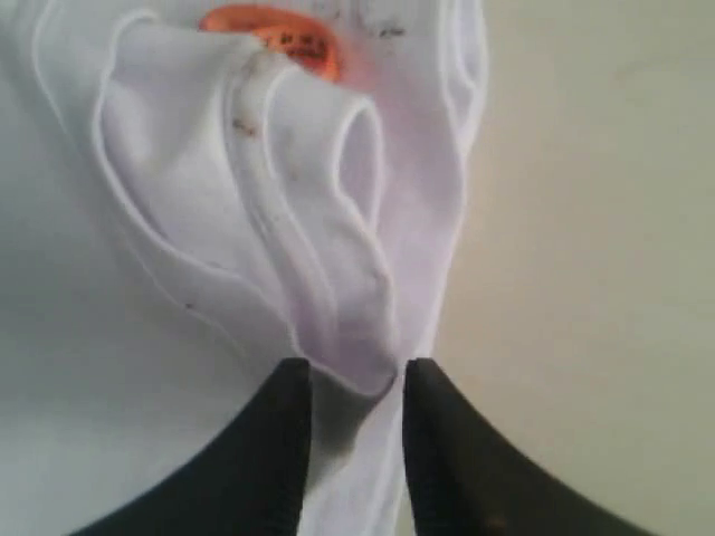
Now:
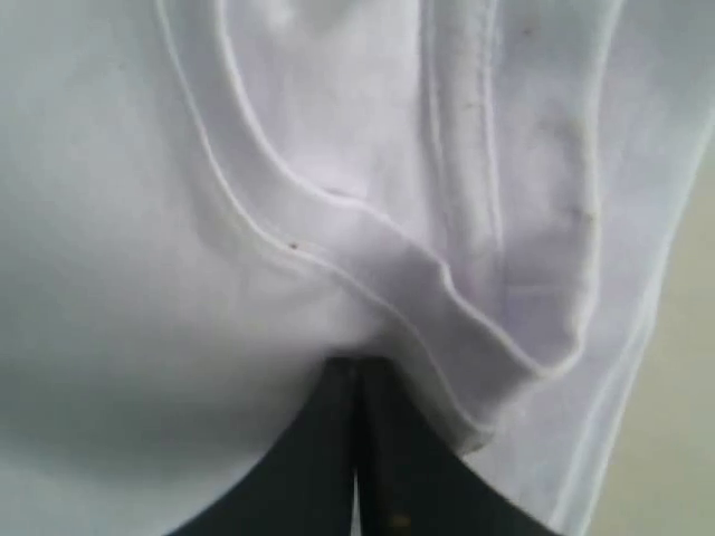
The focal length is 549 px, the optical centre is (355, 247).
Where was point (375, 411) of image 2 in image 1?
on the gripper
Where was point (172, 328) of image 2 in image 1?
out of view
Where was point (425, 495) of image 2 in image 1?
on the gripper
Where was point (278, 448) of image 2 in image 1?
on the gripper
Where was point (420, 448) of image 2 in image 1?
on the gripper
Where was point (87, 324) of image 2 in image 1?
out of view
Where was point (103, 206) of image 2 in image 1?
out of view
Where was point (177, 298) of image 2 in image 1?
out of view
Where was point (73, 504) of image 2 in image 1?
out of view
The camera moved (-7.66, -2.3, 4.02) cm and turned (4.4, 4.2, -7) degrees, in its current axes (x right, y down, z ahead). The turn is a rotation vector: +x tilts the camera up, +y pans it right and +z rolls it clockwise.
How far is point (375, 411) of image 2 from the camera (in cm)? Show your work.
Match in image 1: it moves with the camera, so can't triangulate
Depth by eye: about 9.3 cm
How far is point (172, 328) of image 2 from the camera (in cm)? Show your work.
Match in image 1: out of view, so can't triangulate
Depth by eye: about 10.5 cm
